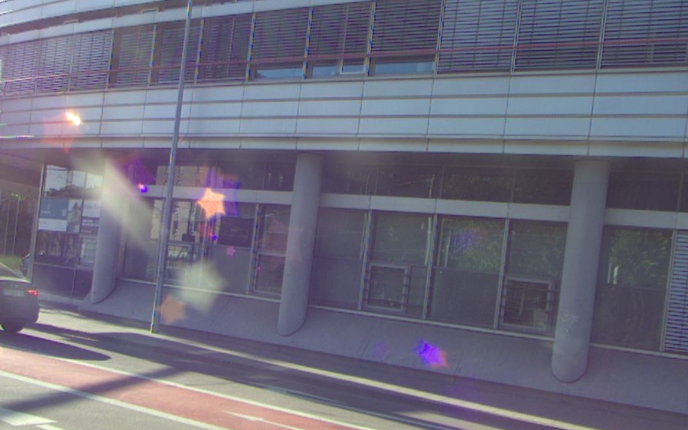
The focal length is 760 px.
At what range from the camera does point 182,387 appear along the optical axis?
10.7m

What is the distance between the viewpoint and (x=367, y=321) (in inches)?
643

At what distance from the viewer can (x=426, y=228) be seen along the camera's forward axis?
16561 millimetres

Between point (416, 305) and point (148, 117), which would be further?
point (148, 117)

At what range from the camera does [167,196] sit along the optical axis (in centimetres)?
1742

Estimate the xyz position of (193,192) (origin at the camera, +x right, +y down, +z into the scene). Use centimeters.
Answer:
(-383, -55, 1909)

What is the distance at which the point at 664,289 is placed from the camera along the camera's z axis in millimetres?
14254

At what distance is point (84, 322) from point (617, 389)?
12.1 meters

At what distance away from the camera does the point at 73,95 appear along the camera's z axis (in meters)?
20.1

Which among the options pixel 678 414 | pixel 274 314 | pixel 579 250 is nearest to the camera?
pixel 678 414

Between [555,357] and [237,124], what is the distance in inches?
330

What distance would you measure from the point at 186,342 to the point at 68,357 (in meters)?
4.14

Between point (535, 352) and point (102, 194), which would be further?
point (102, 194)

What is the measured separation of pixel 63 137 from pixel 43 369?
36.4 ft

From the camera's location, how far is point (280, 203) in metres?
17.8

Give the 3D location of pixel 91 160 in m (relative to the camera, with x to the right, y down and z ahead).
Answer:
(-7.41, -1.55, 21.93)

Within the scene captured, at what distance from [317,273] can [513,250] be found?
443 centimetres

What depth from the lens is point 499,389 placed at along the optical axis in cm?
1429

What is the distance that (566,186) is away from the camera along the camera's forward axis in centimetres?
1524

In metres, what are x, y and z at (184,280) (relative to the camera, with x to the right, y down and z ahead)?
(-4.91, 1.93, 22.86)

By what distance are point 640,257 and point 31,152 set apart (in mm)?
16476

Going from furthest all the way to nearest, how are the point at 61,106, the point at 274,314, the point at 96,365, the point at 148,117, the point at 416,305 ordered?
the point at 61,106
the point at 148,117
the point at 274,314
the point at 416,305
the point at 96,365

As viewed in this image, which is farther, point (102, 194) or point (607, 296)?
point (102, 194)
